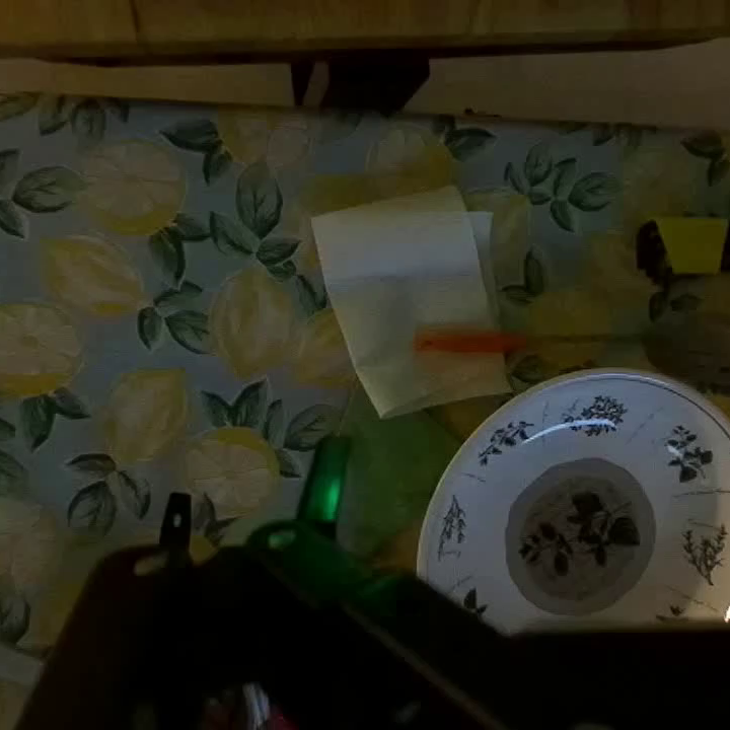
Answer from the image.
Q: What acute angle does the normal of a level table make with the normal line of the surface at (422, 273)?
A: 3°
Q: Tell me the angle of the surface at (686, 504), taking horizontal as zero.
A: 25°
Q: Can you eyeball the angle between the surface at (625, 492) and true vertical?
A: 89°
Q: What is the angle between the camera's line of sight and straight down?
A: 11°
